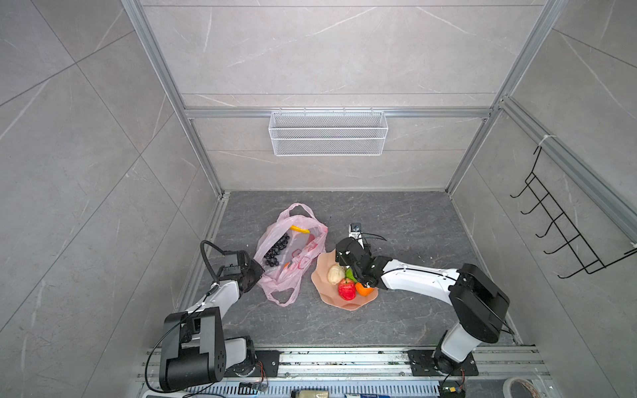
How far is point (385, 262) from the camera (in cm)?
63.8
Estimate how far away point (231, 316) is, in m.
0.848
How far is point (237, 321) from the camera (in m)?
0.835
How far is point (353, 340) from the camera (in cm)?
79.4
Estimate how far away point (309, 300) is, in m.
0.882
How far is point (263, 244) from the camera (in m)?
0.918
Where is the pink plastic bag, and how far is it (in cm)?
(291, 243), 103.6 cm
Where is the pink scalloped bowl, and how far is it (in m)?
(328, 292), 0.874 m
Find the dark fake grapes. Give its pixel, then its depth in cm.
(271, 257), 96.1 cm
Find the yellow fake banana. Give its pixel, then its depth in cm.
(307, 231), 104.8 cm
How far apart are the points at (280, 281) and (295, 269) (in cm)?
7.1
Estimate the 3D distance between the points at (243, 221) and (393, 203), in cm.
72.4
